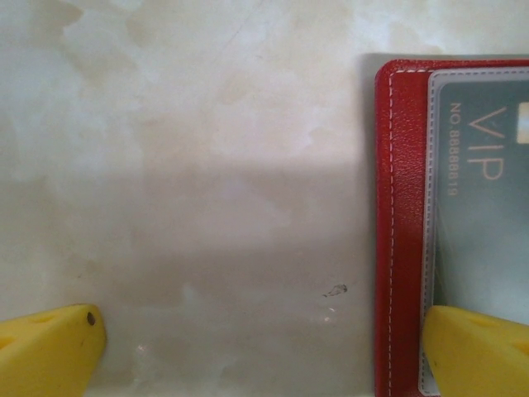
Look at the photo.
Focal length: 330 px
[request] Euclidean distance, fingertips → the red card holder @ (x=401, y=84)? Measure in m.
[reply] Approximately 0.076 metres
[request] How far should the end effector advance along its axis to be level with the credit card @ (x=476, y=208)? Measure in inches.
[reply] Approximately 0.5 inches
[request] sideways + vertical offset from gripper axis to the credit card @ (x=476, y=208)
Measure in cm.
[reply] 6.1 centimetres to the right / 3.0 centimetres up
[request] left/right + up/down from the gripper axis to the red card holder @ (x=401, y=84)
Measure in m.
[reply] 0.037 metres to the right / 0.062 metres up
